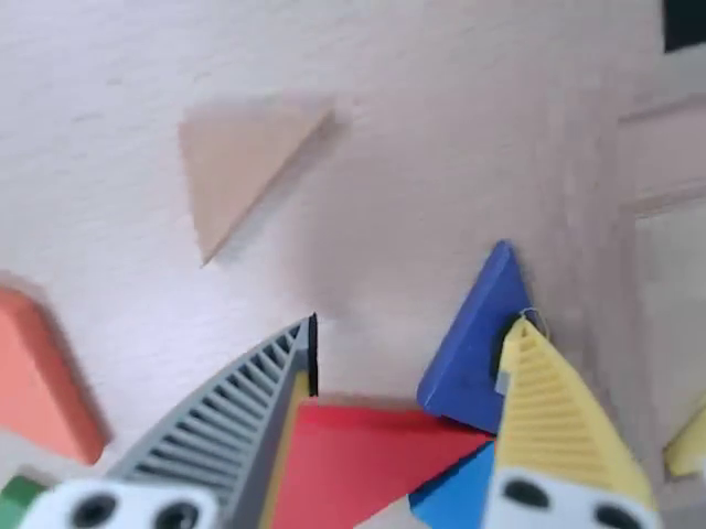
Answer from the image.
**Which lies at a shorter distance from the camera: the surface at column 202, row 198 or the surface at column 59, row 459?**
The surface at column 202, row 198.

**the depth at the surface at column 350, row 55?**
4.2 inches.

**depth from camera for the surface at column 527, row 29**
4.0 inches.

**how much further is the surface at column 117, row 299 than the surface at column 648, row 86 from the cam**
0.9 inches.

**What's the distance from my viewpoint to the surface at column 553, row 19?**
4.0 inches.

**Find the distance between the surface at column 527, row 29 and the surface at column 202, row 198.**
3.1 inches.

**Please compute the straight-line distance between the surface at column 59, row 459 and the surface at column 648, row 86.**
7.0 inches.

**Could you tell me how far apart the surface at column 350, row 55 and the surface at column 117, row 299 really are?**
3.2 inches.

